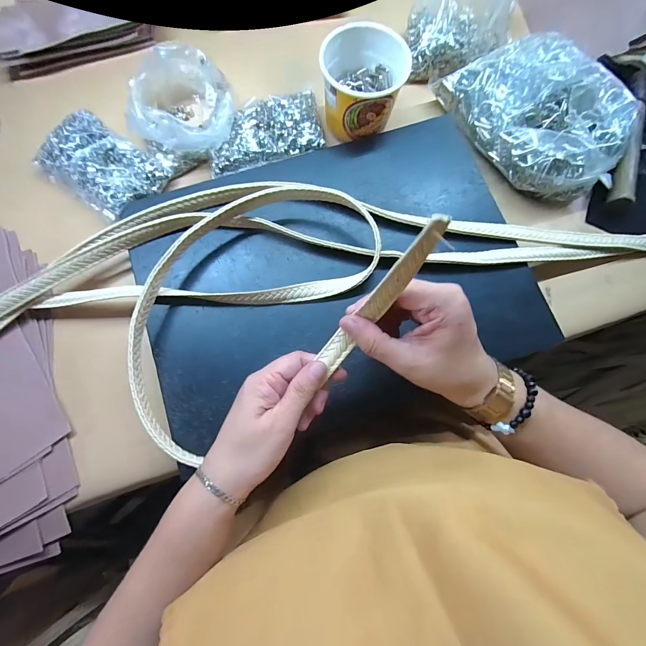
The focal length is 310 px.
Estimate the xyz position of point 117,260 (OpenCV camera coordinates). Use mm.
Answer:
(-223, -68, 337)

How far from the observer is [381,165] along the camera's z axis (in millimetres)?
371

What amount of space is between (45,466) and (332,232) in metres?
0.368

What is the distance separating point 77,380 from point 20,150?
30.0 centimetres

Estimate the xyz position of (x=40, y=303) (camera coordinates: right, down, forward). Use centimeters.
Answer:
(-29.4, -2.1, 32.3)

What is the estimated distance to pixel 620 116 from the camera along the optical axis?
0.345 meters

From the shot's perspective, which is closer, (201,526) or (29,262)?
(201,526)

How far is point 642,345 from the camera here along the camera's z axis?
2.243ft

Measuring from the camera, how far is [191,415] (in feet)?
0.983

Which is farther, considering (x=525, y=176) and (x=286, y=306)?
(x=525, y=176)

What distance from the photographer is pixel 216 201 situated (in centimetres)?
34.2

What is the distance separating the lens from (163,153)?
369 millimetres

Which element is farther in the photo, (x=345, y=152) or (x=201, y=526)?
(x=345, y=152)

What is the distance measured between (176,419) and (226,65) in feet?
1.693

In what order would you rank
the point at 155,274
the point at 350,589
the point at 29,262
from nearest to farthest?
the point at 350,589, the point at 155,274, the point at 29,262

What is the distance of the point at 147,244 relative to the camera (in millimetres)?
338

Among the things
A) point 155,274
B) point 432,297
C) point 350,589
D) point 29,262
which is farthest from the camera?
point 29,262

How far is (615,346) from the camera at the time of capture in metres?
0.698

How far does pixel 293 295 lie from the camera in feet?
1.063

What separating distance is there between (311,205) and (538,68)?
30.2 cm

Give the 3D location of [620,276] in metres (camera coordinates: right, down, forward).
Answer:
(0.353, -0.055, 0.369)

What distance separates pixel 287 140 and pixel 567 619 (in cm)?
44.2

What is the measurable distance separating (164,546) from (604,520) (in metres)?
0.268
